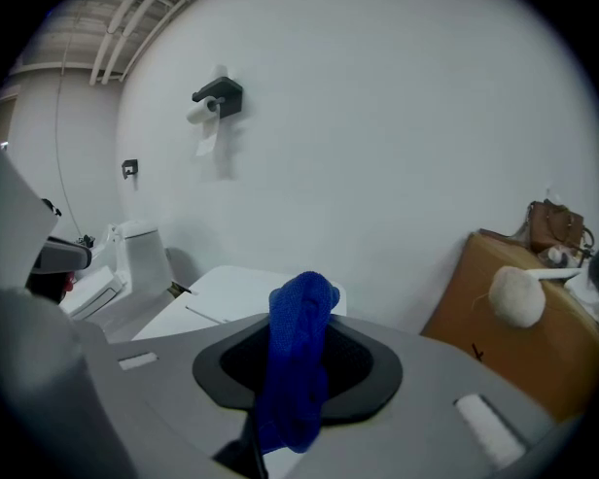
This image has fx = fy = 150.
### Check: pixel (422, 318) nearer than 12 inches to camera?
no

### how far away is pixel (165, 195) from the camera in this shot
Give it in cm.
roughly 67.4 centimeters

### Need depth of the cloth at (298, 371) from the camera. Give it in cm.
roughly 7.0 centimeters

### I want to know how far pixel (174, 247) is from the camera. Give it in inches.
roughly 31.5 inches

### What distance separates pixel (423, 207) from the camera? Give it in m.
roughly 0.324 meters

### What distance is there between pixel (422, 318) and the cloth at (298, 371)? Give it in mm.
roughly 628 millimeters

